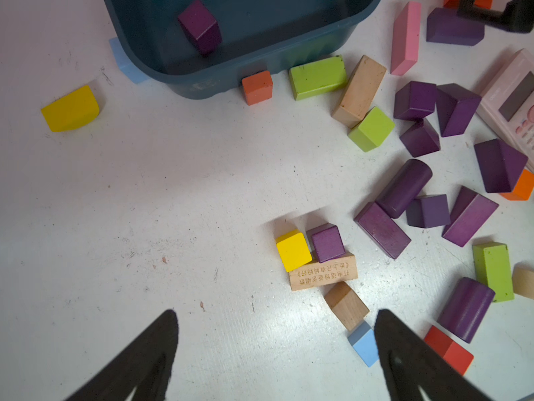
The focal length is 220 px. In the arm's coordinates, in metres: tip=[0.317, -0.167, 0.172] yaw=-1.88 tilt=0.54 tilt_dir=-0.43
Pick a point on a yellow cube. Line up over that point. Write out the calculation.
Yellow cube: pixel (294, 250)
Spot straight below the gripper: (266, 255)
Error right in the image ≈ 0.026 m
Error up in the image ≈ 0.009 m
Image right, in the arm's axes = (cos(yaw), sin(yaw)) = (cos(-1.88), sin(-1.88)) = (-0.304, -0.953)
Image up, in the arm's axes = (-sin(yaw), cos(yaw)) = (0.953, -0.304)
Move = error right · image right + error up · image up = 0.026 · (-0.304, -0.953) + 0.009 · (0.953, -0.304) = (0.001, -0.028) m
Goal = tip + move = (0.317, -0.167) + (0.001, -0.028) = (0.318, -0.195) m
Length of the move = √(0.001² + (-0.028)²) = 0.028 m
Already lined up (within 0.02 m)? 0.028 ≥ 0.02, so no
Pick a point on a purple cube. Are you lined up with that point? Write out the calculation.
Purple cube: pixel (328, 243)
Spot straight below the gripper: (266, 255)
Error right in the image ≈ 0.061 m
Error up in the image ≈ 0.015 m
Image right, in the arm's axes = (cos(yaw), sin(yaw)) = (cos(-1.88), sin(-1.88)) = (-0.304, -0.953)
Image up, in the arm's axes = (-sin(yaw), cos(yaw)) = (0.953, -0.304)
Move = error right · image right + error up · image up = 0.061 · (-0.304, -0.953) + 0.015 · (0.953, -0.304) = (-0.004, -0.063) m
Goal = tip + move = (0.317, -0.167) + (-0.004, -0.063) = (0.313, -0.230) m
Length of the move = √((-0.004)² + (-0.063)²) = 0.063 m
Lined up (within 0.02 m)? 0.063 ≥ 0.02, so no
